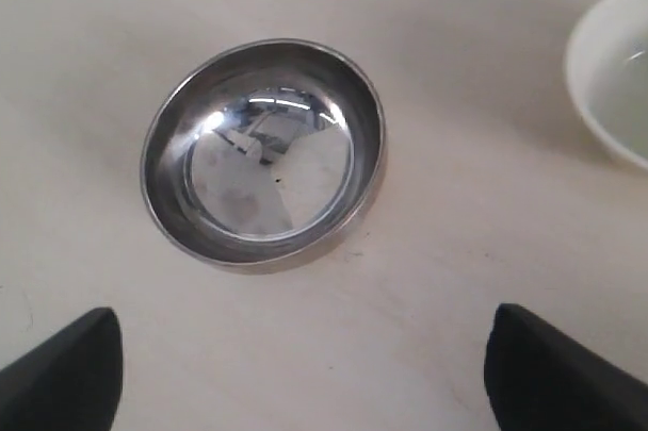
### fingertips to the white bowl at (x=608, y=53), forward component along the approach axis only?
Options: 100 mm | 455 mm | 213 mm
213 mm

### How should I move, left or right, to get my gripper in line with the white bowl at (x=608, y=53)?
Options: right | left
right

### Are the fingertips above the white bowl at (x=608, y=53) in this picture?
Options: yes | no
no

